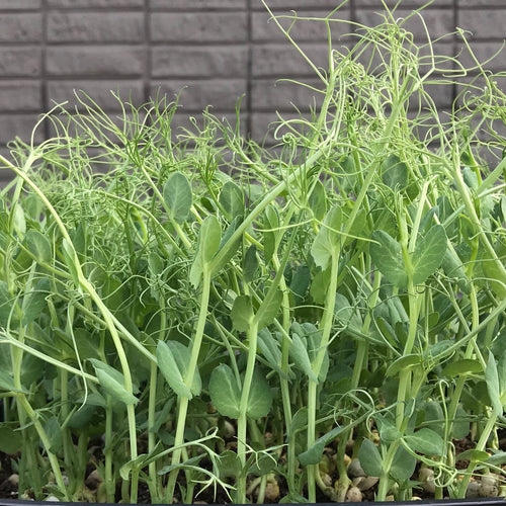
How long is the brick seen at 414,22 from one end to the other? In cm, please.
21
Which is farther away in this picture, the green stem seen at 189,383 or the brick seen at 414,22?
brick
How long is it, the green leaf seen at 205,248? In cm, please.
3
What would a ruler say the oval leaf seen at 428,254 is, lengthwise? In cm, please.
3
